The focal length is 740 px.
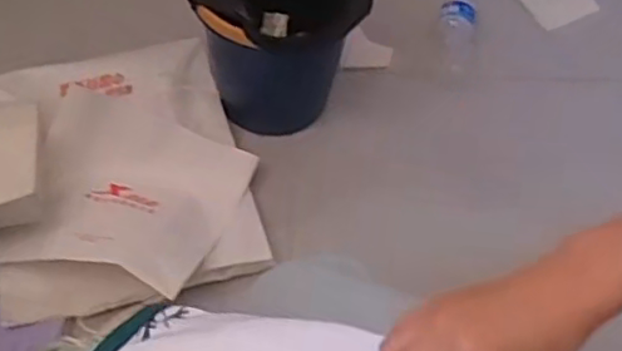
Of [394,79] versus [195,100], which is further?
[394,79]

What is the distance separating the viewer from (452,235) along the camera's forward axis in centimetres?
155.0

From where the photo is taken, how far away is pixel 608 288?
15.23 inches

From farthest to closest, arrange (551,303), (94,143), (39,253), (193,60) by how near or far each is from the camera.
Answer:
(193,60) > (94,143) > (39,253) > (551,303)

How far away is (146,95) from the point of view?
1228mm

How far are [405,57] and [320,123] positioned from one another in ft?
0.77

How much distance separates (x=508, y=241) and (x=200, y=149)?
0.73 meters

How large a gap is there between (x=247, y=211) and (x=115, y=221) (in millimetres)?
213

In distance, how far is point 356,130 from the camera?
4.420 feet

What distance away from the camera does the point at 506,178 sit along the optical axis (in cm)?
150.1

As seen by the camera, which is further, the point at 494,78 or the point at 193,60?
the point at 494,78

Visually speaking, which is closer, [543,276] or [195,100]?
[543,276]

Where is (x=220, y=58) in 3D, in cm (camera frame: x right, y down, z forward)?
(-15.2, -19.6, 123.6)

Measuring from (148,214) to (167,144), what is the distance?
13.8 cm

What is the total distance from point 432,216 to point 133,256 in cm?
69.6

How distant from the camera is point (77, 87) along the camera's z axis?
1.18m

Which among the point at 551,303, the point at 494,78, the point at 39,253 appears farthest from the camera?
the point at 494,78

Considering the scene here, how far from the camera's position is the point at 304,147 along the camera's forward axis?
4.399 feet

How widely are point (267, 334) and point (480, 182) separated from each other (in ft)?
3.56

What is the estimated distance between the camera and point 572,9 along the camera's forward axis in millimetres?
1563

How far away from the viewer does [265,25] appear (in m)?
1.34

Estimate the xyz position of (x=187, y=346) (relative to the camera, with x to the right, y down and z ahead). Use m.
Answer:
(-0.081, 0.112, 0.481)

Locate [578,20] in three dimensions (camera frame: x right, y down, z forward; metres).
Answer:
(0.556, -0.321, 1.554)
